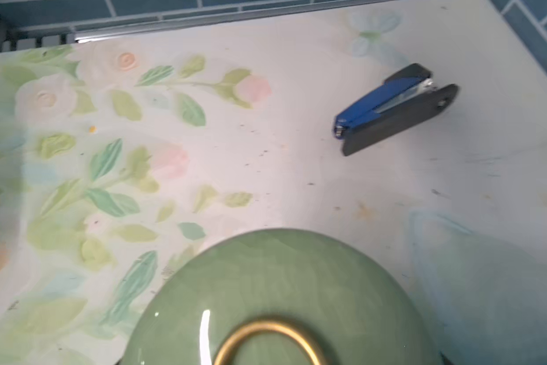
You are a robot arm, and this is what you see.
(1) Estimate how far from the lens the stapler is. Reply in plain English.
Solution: The depth of the stapler is 13.3 inches.
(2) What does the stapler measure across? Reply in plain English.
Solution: The real-world width of the stapler is close to 2.3 inches.
